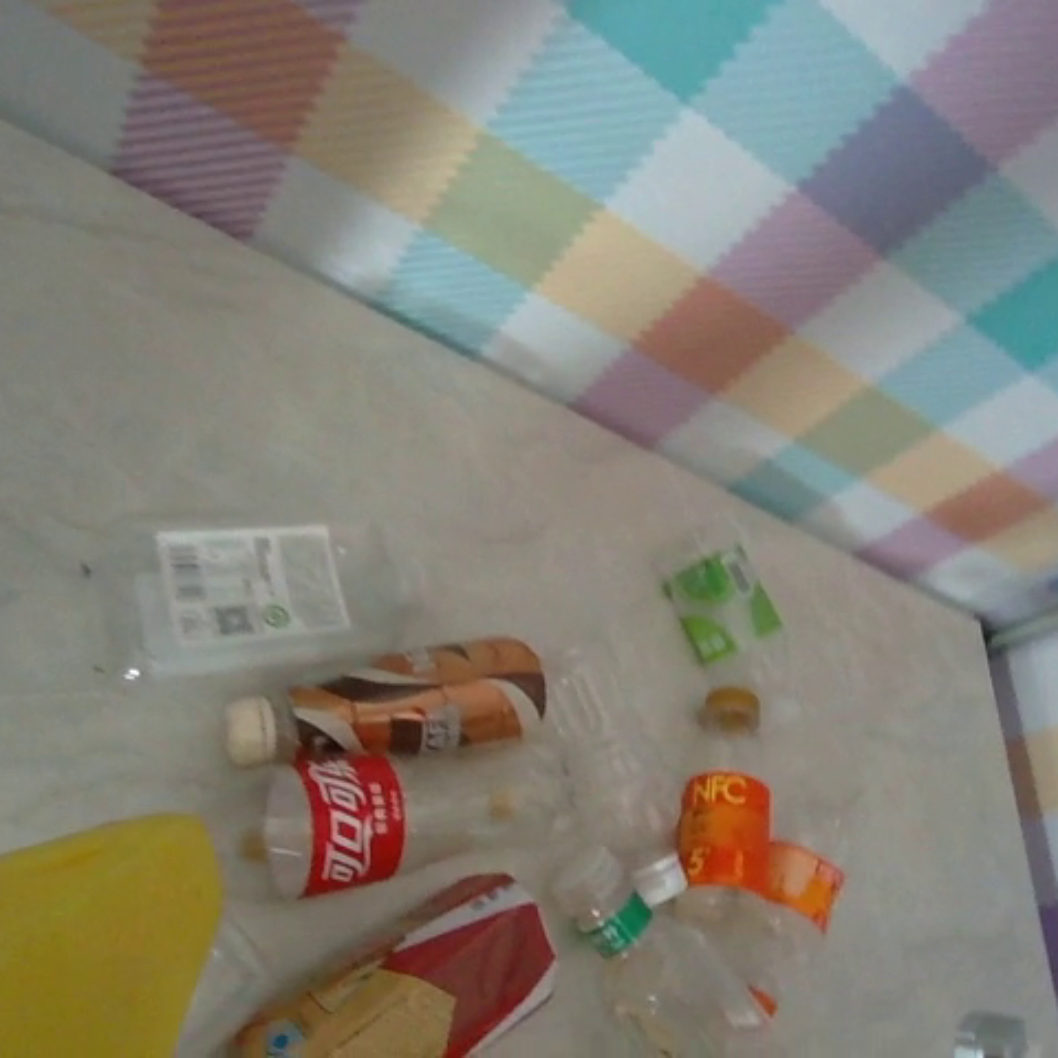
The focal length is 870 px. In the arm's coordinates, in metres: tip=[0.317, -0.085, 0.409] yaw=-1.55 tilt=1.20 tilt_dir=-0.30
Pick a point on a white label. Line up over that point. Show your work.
White label: pixel (236, 591)
Spot straight below the gripper: below the picture
Error right in the picture ≈ 0.010 m
Error up in the picture ≈ 0.200 m
Picture right, in the arm's axes = (cos(yaw), sin(yaw)) = (cos(-1.55), sin(-1.55)) = (0.021, -1.000)
Picture up, in the arm's axes = (-sin(yaw), cos(yaw)) = (1.000, 0.021)
Move = error right * picture right + error up * picture up = 0.010 * (0.021, -1.000) + 0.200 * (1.000, 0.021) = (0.200, -0.006) m
Goal = tip + move = (0.317, -0.085) + (0.200, -0.006) = (0.517, -0.091) m
Distance to move = sqrt(0.200^2 + (-0.006)^2) = 0.200 m
Lined up before moving (within 0.02 m)? 0.200 >= 0.02, so no
